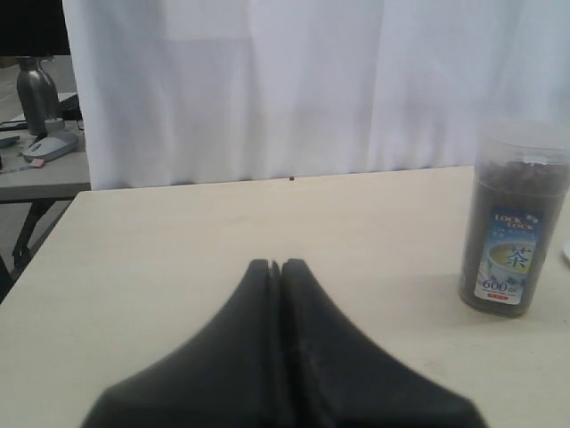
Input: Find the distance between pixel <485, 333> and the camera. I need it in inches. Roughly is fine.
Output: 15 inches
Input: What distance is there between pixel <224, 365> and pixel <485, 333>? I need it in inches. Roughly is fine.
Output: 15 inches
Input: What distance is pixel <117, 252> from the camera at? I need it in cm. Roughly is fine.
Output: 52 centimetres
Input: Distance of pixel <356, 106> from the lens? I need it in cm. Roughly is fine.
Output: 65 centimetres
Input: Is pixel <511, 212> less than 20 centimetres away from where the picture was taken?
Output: No
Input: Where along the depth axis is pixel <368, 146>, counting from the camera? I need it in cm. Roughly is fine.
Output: 69 centimetres
